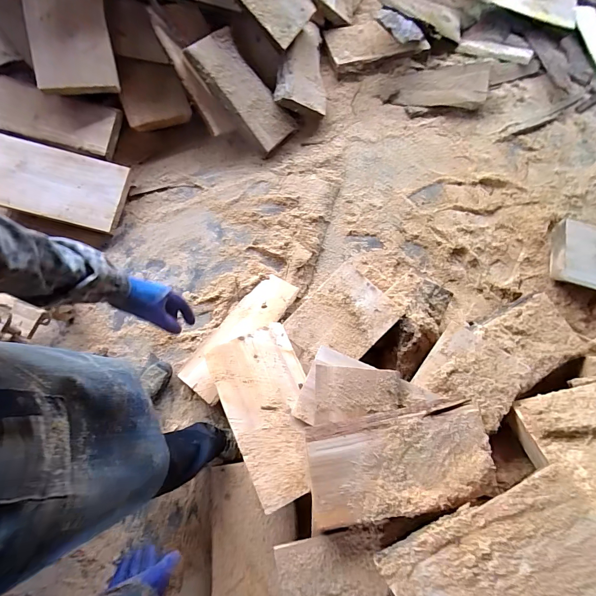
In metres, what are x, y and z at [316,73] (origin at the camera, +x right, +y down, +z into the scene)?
(0.082, -0.978, 1.429)

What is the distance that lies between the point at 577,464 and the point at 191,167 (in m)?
1.681

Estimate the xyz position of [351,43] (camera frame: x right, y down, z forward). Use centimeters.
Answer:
(23.7, -112.4, 145.0)

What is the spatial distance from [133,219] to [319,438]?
1130 millimetres

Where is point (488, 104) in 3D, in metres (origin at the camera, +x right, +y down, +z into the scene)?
(0.837, -0.854, 1.448)

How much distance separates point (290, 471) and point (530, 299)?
1.028 meters

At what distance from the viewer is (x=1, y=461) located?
351 millimetres

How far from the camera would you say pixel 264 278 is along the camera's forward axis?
132.7 cm

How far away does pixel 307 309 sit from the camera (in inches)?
46.63

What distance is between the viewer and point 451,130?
4.804 ft

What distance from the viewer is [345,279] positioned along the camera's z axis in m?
1.175

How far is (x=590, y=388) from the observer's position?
99.0cm

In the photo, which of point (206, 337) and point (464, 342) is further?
point (206, 337)

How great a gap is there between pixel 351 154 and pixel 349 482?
1.266m

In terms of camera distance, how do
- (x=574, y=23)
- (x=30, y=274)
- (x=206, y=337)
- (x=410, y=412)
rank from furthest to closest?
(x=574, y=23)
(x=206, y=337)
(x=410, y=412)
(x=30, y=274)

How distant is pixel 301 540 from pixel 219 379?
50.8cm

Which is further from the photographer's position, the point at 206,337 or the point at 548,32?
the point at 548,32

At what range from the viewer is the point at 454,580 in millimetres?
788

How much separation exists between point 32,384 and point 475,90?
1.819 m

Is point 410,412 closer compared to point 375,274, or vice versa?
point 410,412

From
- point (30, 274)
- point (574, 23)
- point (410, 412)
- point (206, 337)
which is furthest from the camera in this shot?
point (574, 23)

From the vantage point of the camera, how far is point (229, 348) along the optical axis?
1.087 m

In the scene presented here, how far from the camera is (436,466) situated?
880 millimetres
